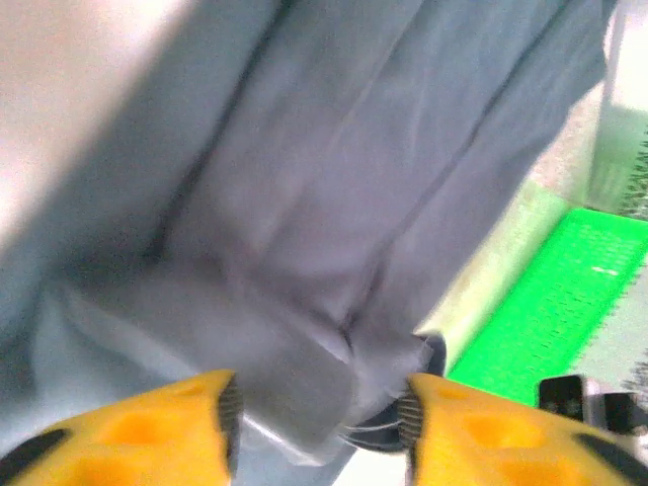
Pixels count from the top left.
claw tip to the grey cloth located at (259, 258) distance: 6.2 cm
